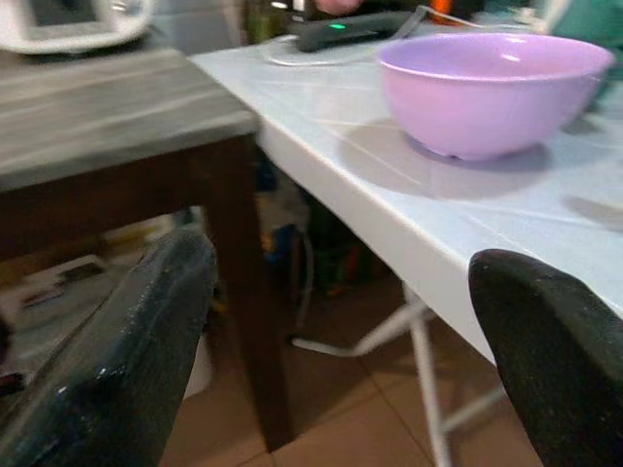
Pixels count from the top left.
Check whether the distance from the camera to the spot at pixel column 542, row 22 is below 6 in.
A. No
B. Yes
A
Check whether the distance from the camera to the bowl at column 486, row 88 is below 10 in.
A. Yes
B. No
A
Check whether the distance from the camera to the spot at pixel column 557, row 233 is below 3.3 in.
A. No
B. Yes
A
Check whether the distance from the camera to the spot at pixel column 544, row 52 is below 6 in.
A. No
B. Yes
A
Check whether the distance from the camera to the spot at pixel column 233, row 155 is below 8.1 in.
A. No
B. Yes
A
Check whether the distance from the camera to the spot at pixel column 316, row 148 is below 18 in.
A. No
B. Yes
B
